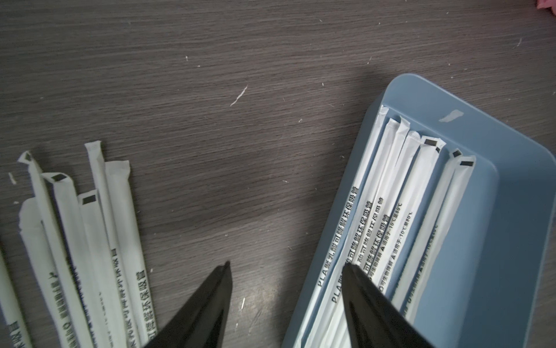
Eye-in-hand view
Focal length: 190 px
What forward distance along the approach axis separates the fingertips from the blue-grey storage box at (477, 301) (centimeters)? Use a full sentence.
The fingertips would come level with the blue-grey storage box at (477, 301) after a forward move of 5.3 cm.
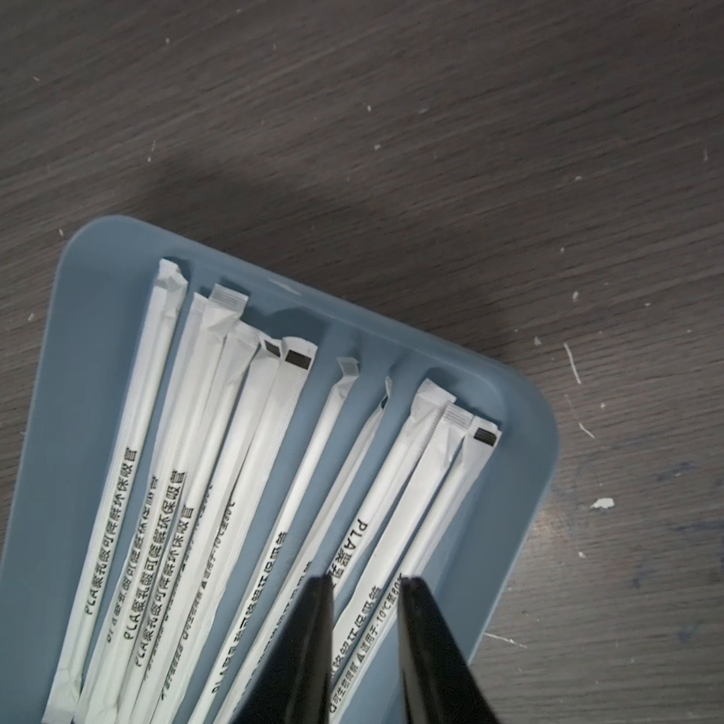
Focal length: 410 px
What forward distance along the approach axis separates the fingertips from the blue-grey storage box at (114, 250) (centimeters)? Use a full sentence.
The fingertips would come level with the blue-grey storage box at (114, 250) after a forward move of 9.1 cm.
